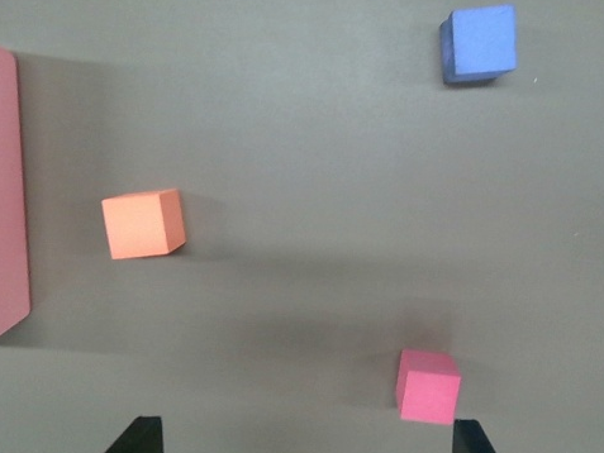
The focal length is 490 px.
The depth of the surface at 456,58 is 18 inches.
From the lens, the surface at 136,428 is about 6 inches away.
The surface at 47,176 appears at a camera distance of 23 inches.
The surface at 531,227 sits 21 inches from the camera.
The surface at 531,227 and the surface at 555,314 are 4 inches apart.
In the real scene, the surface at 47,176 and the surface at 456,58 are separated by 18 inches, point to point.
The estimated depth of the surface at 147,6 from the camera is 21 inches.
From the surface at 358,328 to the surface at 136,428 it is 18 inches.
